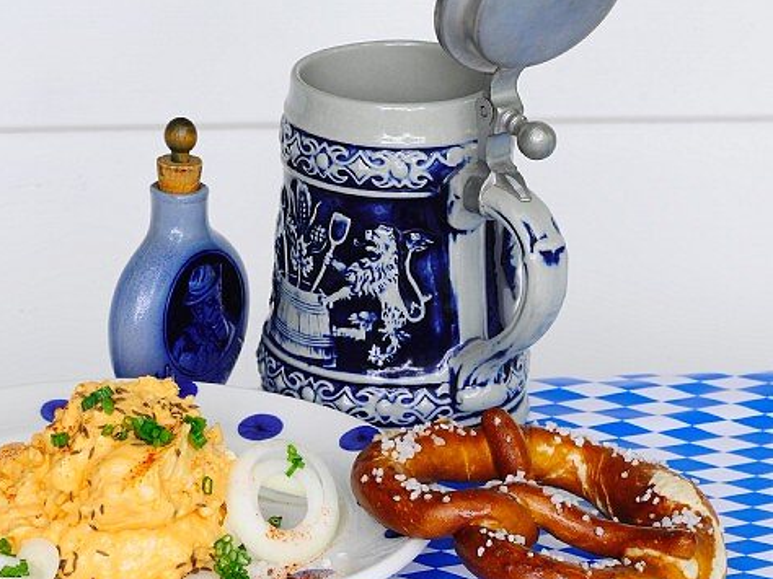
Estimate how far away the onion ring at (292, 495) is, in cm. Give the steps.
Edge pixels: (278, 441), (278, 569)
True size ≈ 4.7 cm
Apparent size = 569 − 441 = 128 px
Focal length ≈ 3790 px
Distance = focal length × true size / apparent size = 3790 × 4.7 / 128 = 139.2 cm
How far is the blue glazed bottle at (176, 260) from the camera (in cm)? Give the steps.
Edge pixels: (186, 118), (131, 379)
True size ≈ 10.6 cm
Apparent size = √((186 − 131)² + (379 − 118)²) = 267 px
Distance = focal length × true size / apparent size = 3790 × 10.6 / 267 = 150.5 cm
